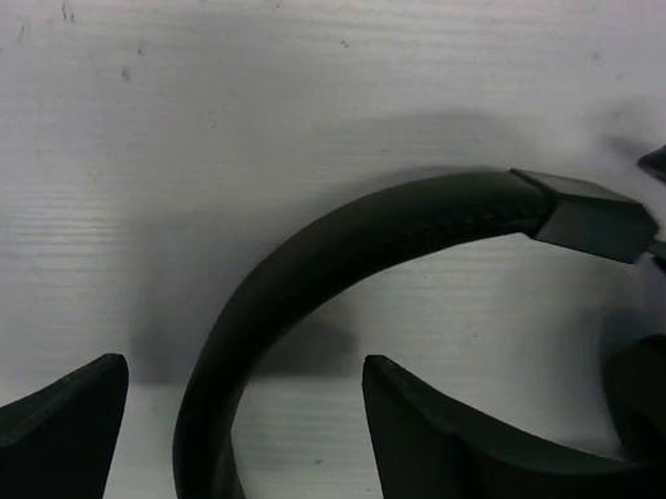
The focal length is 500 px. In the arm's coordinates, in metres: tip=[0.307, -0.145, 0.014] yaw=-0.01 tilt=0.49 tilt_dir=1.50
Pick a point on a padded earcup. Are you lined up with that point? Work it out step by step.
Padded earcup: at (634, 374)
Spot straight below the gripper: (242, 365)
Error right in the image ≈ 0.122 m
Error up in the image ≈ -0.007 m
Image right, in the arm's axes = (cos(yaw), sin(yaw)) = (cos(-0.01), sin(-0.01)) = (1.000, -0.010)
Image up, in the arm's axes = (-sin(yaw), cos(yaw)) = (0.010, 1.000)
Move = error right × image right + error up × image up = 0.122 × (1.000, -0.010) + (-0.007) × (0.010, 1.000) = (0.122, -0.008) m
Goal = tip + move = (0.307, -0.145) + (0.122, -0.008) = (0.429, -0.153) m
Distance to move = √(0.122² + (-0.008)²) = 0.122 m
Lined up (within 0.02 m)? 0.122 ≥ 0.02, so no
